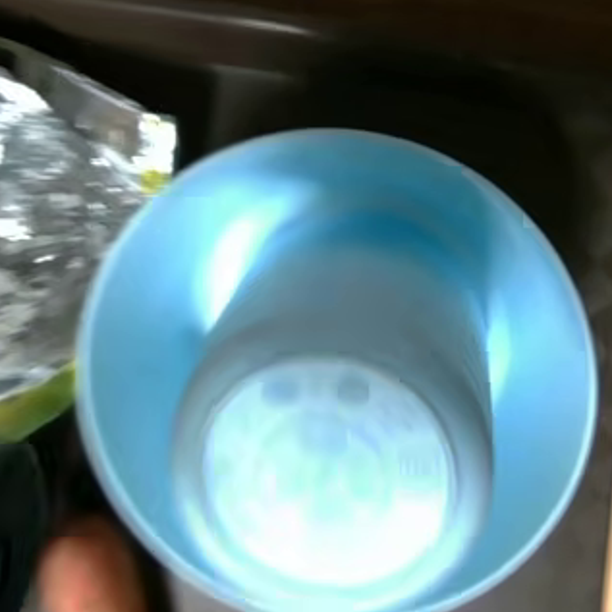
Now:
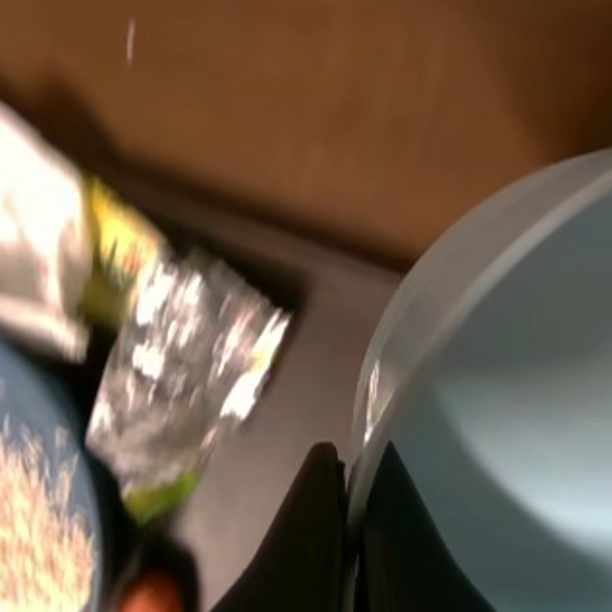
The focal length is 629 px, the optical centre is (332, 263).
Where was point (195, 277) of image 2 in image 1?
[29, 81]
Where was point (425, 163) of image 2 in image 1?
out of view
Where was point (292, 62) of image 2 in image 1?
out of view
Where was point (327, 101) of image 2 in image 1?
out of view
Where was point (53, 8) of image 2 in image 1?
out of view
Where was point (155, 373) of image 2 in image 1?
[14, 237]
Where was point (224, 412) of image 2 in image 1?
hidden
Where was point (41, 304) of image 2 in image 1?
out of view
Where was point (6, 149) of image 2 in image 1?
out of view
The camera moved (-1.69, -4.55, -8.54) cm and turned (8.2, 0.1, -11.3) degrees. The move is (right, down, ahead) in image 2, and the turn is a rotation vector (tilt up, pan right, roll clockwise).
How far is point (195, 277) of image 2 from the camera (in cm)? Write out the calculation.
In image 1: (29, 81)
Lens distortion: small
With the camera's turn undone = (29, 81) rotated by (-8.2, -0.1, 11.3) degrees = (70, 121)
Shift in y = 121 - 277 = -156 px
Pixels from centre = 121 - 263 = -142 px
Depth = (focal length · move down - pixels from centre · move ahead) / shift = (629 · (-4.55) - (-142) · (-8.54)) / (-156) = (-2861.95 - 1212.68) / (-156) = -4074.63 / (-156) = 26.1 cm
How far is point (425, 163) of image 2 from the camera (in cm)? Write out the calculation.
In image 1: out of view, so can't triangulate
Estimated depth ≈ 27.3 cm
